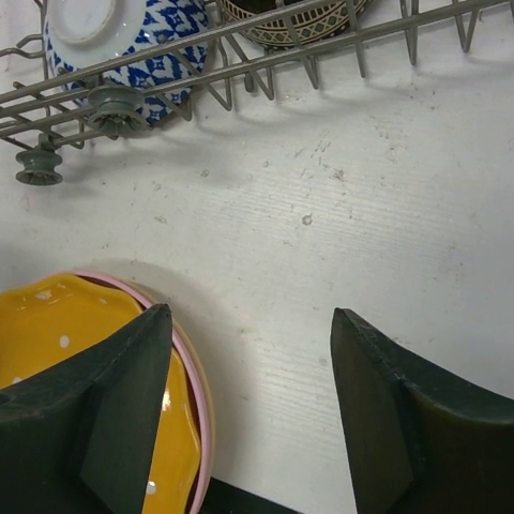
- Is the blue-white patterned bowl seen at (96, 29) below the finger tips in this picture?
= no
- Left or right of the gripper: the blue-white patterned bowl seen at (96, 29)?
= left
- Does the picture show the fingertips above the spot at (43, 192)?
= no
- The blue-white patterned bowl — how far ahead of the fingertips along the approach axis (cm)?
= 19.5
